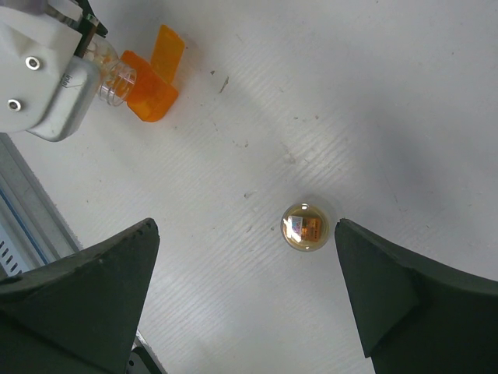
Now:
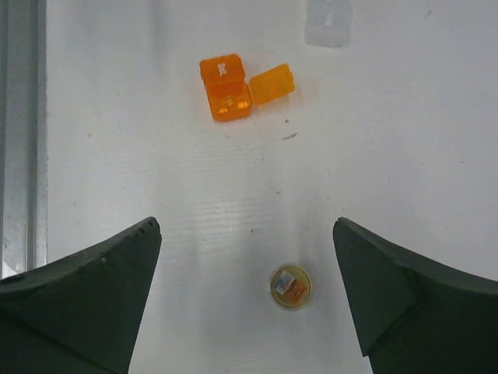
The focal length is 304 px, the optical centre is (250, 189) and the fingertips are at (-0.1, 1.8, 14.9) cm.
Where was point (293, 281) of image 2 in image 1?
[302, 221]
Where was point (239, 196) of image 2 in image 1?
[217, 173]
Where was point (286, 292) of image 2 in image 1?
[302, 234]
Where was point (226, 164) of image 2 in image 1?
[189, 152]
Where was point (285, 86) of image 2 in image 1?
[175, 46]
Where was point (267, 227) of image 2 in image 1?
[256, 184]
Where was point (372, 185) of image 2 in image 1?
[332, 70]
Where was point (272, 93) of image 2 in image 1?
[172, 61]
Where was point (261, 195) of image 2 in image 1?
[233, 158]
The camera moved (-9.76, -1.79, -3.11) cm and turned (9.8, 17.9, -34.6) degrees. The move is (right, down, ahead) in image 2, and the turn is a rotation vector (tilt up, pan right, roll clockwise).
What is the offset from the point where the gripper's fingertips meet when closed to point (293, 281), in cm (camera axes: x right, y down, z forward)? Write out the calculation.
In image 1: (302, 221)
Lens distortion: small
Without the rotation = (302, 221) rotated by (-9.8, -17.9, 34.6) degrees = (167, 269)
Shift in x = 167 − 293 = -126 px
Pixels from centre = 167 − 250 = -83 px
Depth = (focal length × move right − pixels from centre × move ahead) ÷ shift = (304 × (-9.76) − (-83) × (-3.11)) ÷ (-126) = (-2967.04 − 258.13) ÷ (-126) = -3225.17 ÷ (-126) = 25.6 cm
Right of the camera = (x − centre x) × depth ÷ focal length = (293 − 250) × 25.6 ÷ 304 = 3.6 cm
Down from the camera = (y − centre y) × depth ÷ focal length = (281 − 189) × 25.6 ÷ 304 = 7.7 cm
From the fingertips = (right, down, depth) − fingertips = (3.6, 7.7, 25.6) − (-0.1, 1.8, 14.9) = (3.7, 5.9, 10.7) cm
Between the fingers? no
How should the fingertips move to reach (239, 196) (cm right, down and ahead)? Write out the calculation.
In image 1: (217, 173)
Lens distortion: small
Without the rotation = (217, 173) rotated by (-9.8, -17.9, 34.6) degrees = (121, 176)
Shift in x = 121 − 239 = -118 px
Pixels from centre = 121 − 250 = -129 px
Depth = (focal length × move right − pixels from centre × move ahead) ÷ shift = (304 × (-9.76) − (-129) × (-3.11)) ÷ (-118) = (-2967.04 − 401.19) ÷ (-118) = -3368.23 ÷ (-118) = 28.5 cm
Right of the camera = (x − centre x) × depth ÷ focal length = (239 − 250) × 28.5 ÷ 304 = -1.0 cm
Down from the camera = (y − centre y) × depth ÷ focal length = (196 − 189) × 28.5 ÷ 304 = 0.7 cm
From the fingertips = (right, down, depth) − fingertips = (-1.0, 0.7, 28.5) − (-0.1, 1.8, 14.9) = (-0.9, -1.1, 13.6) cm
Between the fingers? no
